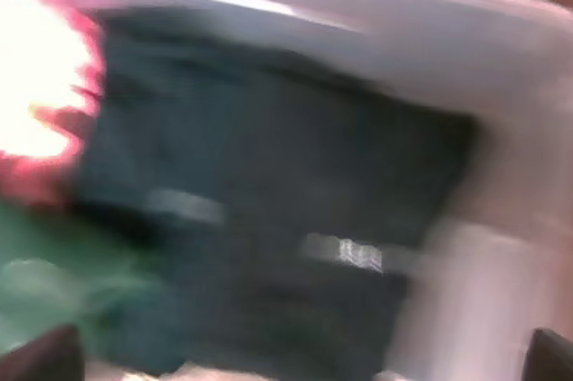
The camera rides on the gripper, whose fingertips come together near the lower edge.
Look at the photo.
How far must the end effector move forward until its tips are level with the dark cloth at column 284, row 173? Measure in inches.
7.0
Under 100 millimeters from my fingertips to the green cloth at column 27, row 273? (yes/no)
No
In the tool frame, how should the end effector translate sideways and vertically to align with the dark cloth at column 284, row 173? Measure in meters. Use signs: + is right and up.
(-0.011, -0.036)
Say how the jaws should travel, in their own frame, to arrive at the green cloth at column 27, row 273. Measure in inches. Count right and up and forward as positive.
(-5.8, -3.2, 5.8)
